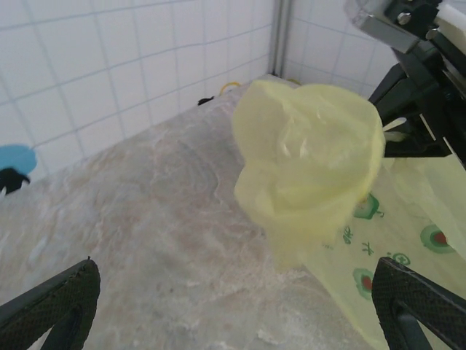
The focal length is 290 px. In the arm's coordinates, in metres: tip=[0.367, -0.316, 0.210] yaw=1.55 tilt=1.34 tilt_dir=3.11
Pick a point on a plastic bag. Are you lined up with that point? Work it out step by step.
Plastic bag: pixel (311, 141)
Going straight down, the gripper lands: below the image
Error right in the image ≈ 0.034 m
Error up in the image ≈ 0.057 m
Image right, in the arm's axes = (cos(yaw), sin(yaw)) = (cos(1.55), sin(1.55)) = (0.021, 1.000)
Image up, in the arm's axes = (-sin(yaw), cos(yaw)) = (-1.000, 0.021)
Move = error right × image right + error up × image up = 0.034 × (0.021, 1.000) + 0.057 × (-1.000, 0.021) = (-0.056, 0.035) m
Target = tip + move = (0.367, -0.316) + (-0.056, 0.035) = (0.311, -0.281) m
Length of the move = √((-0.056)² + 0.035²) = 0.066 m
Lined up (within 0.02 m)? 0.066 ≥ 0.02, so no
